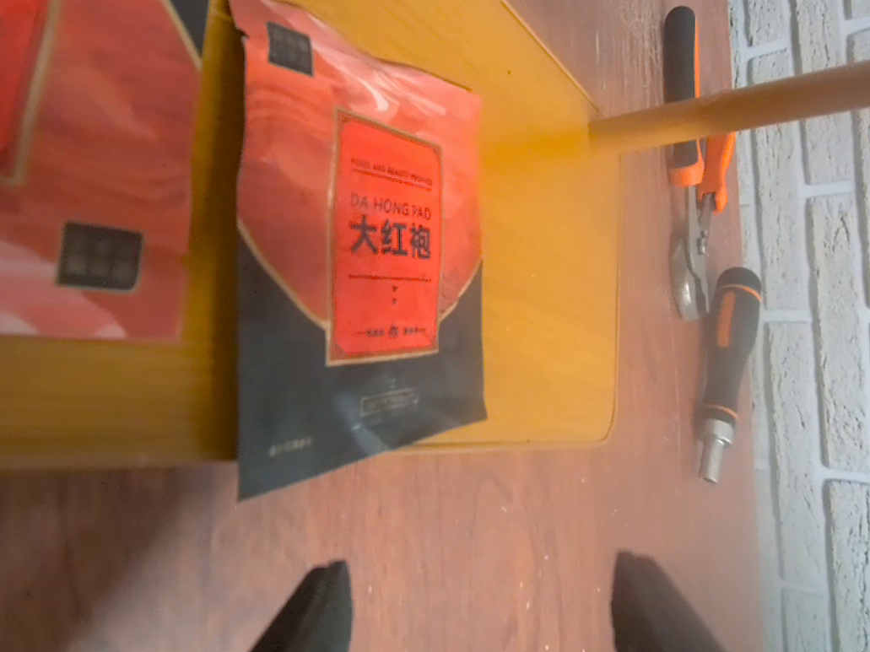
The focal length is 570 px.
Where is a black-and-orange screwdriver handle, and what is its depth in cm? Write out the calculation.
Position in the image: (738, 290)
Edge pixels: (703, 478), (743, 267)
Apparent span = sqrt((743 - 703)^2 + (478 - 267)^2) = 215 px
Actual span ≈ 14.7 cm
Depth = focal length * actual span / apparent span = 570 * 14.7 / 215 = 39.0 cm
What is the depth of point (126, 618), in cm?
9.5
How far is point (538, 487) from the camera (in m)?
0.21
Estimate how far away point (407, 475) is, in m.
0.15
